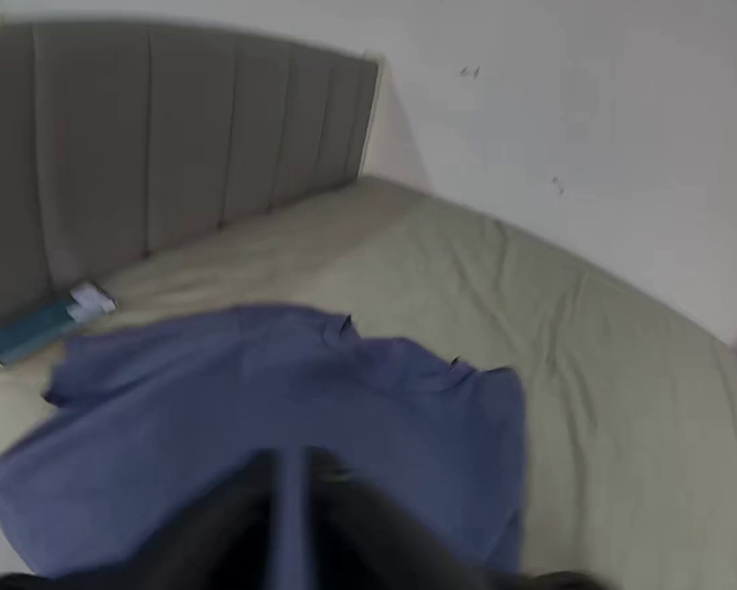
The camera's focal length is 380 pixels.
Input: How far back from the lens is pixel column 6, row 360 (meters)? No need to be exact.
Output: 0.26
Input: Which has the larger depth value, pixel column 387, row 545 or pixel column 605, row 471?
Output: pixel column 605, row 471
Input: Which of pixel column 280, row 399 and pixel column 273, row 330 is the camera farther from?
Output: pixel column 273, row 330
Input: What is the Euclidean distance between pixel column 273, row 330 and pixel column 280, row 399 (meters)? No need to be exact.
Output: 0.09
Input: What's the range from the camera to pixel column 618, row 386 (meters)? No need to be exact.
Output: 0.52
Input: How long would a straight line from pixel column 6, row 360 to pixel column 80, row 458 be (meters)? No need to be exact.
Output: 0.15
